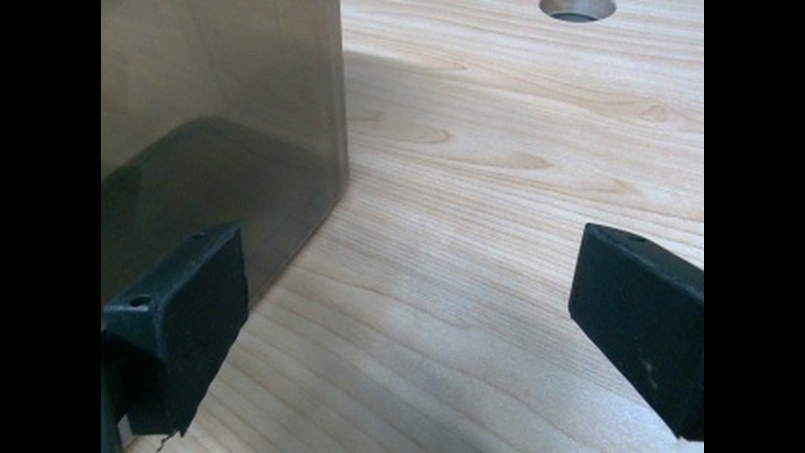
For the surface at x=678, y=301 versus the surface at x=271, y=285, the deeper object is the surface at x=271, y=285.
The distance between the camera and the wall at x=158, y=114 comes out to 8.0 centimetres.
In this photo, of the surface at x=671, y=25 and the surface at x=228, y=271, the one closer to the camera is the surface at x=228, y=271.
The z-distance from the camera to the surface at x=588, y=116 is 22.2 centimetres.
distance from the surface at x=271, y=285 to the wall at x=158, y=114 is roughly 9.7 centimetres
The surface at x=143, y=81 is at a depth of 7.9 centimetres.
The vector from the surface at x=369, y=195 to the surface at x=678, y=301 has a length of 13.8 centimetres.
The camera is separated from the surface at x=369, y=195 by 19.3 centimetres.
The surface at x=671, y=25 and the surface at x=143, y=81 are 31.0 centimetres apart.
